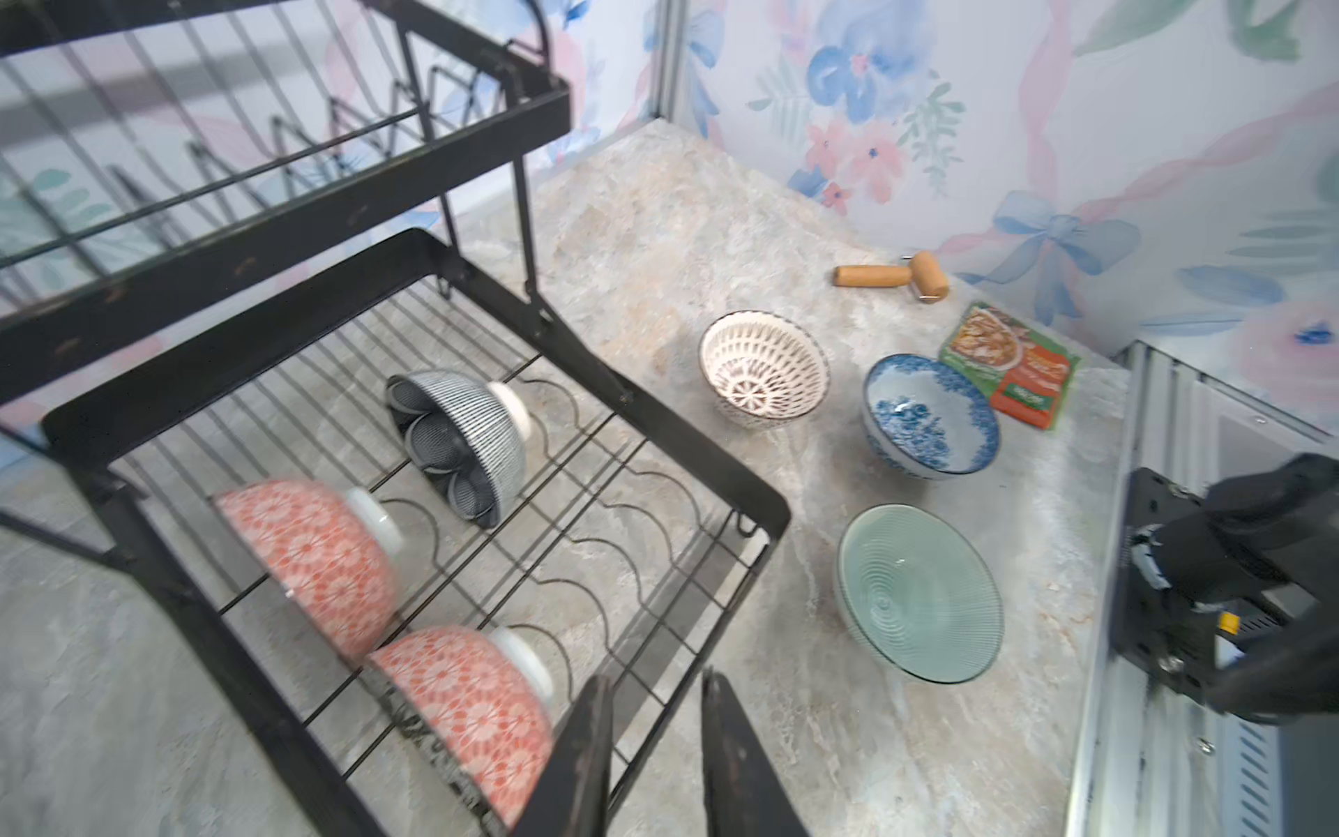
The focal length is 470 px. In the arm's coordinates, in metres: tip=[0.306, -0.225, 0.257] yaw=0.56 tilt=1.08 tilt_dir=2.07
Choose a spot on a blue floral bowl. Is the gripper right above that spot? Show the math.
Blue floral bowl: at (932, 428)
Going straight down, the gripper lands at: (622, 745)
Offset right in the image ≈ 0.283 m
Offset up in the image ≈ 0.237 m
Image right, in the arm's axes = (cos(yaw), sin(yaw)) = (cos(0.56), sin(0.56)) = (0.847, 0.531)
Image up, in the arm's axes = (-sin(yaw), cos(yaw)) = (-0.531, 0.847)
Move = offset right × image right + offset up × image up = 0.283 × (0.847, 0.531) + 0.237 × (-0.531, 0.847) = (0.114, 0.351) m
New position = tip + move = (0.306, -0.225) + (0.114, 0.351) = (0.420, 0.126) m
Distance to move = √(0.114² + 0.351²) = 0.369 m
Lined up (within 0.02 m)? 0.369 ≥ 0.02, so no
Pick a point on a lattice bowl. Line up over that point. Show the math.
Lattice bowl: at (764, 364)
Going straight down, the gripper lands at: (622, 745)
Offset right in the image ≈ 0.125 m
Offset up in the image ≈ 0.290 m
Image right, in the arm's axes = (cos(yaw), sin(yaw)) = (cos(0.56), sin(0.56)) = (0.847, 0.531)
Image up, in the arm's axes = (-sin(yaw), cos(yaw)) = (-0.531, 0.847)
Move = offset right × image right + offset up × image up = 0.125 × (0.847, 0.531) + 0.290 × (-0.531, 0.847) = (-0.048, 0.312) m
New position = tip + move = (0.306, -0.225) + (-0.048, 0.312) = (0.258, 0.087) m
Distance to move = √((-0.048)² + 0.312²) = 0.316 m
Lined up before the move (within 0.02 m)? 0.316 ≥ 0.02, so no
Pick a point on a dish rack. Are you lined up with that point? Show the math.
Dish rack: at (621, 565)
Going straight down, the gripper lands at: (622, 745)
Offset right in the image ≈ -0.005 m
Offset up in the image ≈ 0.106 m
Image right, in the arm's axes = (cos(yaw), sin(yaw)) = (cos(0.56), sin(0.56)) = (0.847, 0.531)
Image up, in the arm's axes = (-sin(yaw), cos(yaw)) = (-0.531, 0.847)
Move = offset right × image right + offset up × image up = -0.005 × (0.847, 0.531) + 0.106 × (-0.531, 0.847) = (-0.061, 0.087) m
New position = tip + move = (0.306, -0.225) + (-0.061, 0.087) = (0.245, -0.138) m
Distance to move = √((-0.061)² + 0.087²) = 0.106 m
Lined up (within 0.02 m)? 0.106 ≥ 0.02, so no
